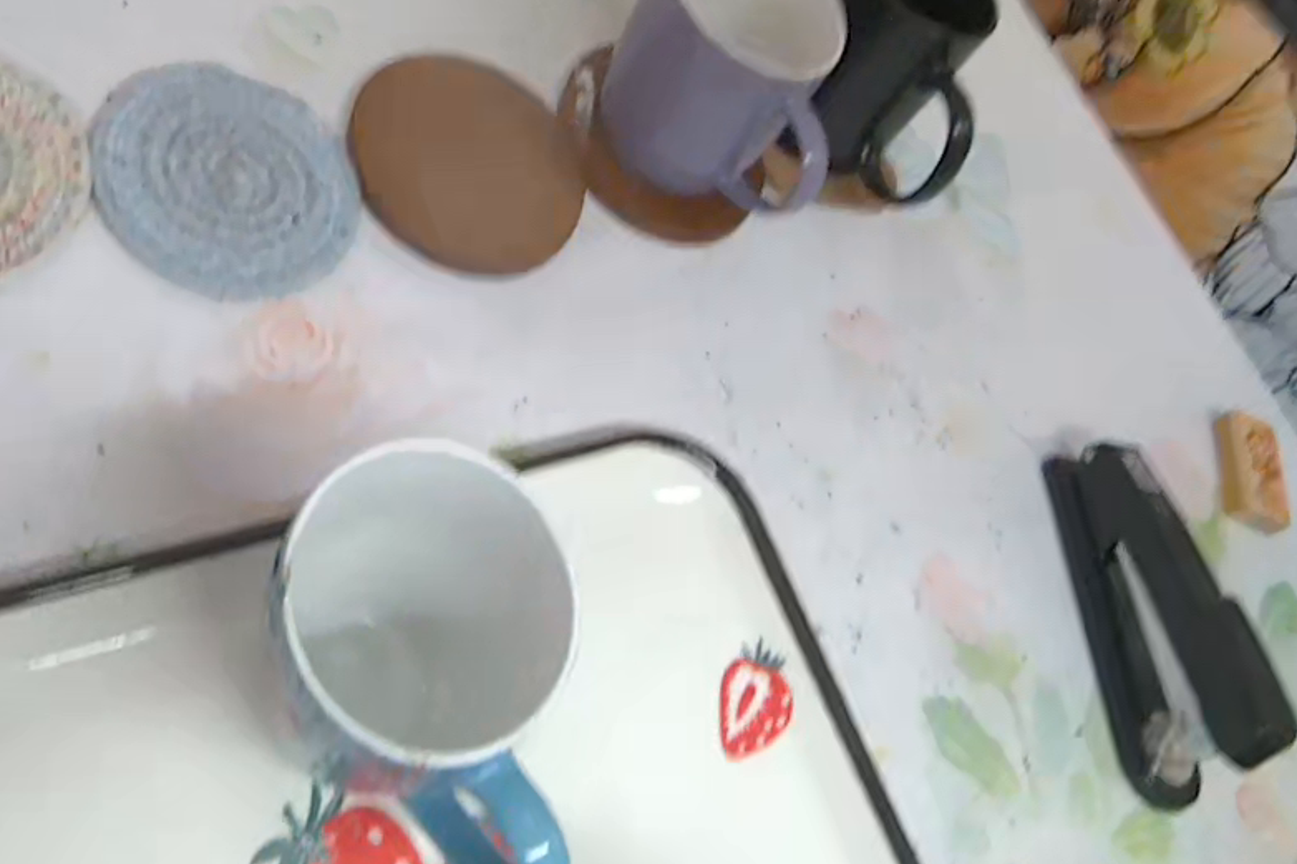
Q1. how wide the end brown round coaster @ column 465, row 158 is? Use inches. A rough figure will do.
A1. Around 4 in, I'd say.

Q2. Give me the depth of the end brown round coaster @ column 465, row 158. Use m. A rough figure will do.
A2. It's about 0.50 m away.

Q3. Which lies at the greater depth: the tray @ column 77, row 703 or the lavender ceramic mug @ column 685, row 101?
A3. Farther: the lavender ceramic mug

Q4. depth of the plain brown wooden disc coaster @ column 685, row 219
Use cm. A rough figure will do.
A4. It's 54 cm away.

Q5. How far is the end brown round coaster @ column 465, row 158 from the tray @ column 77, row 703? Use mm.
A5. Best guess: 267 mm.

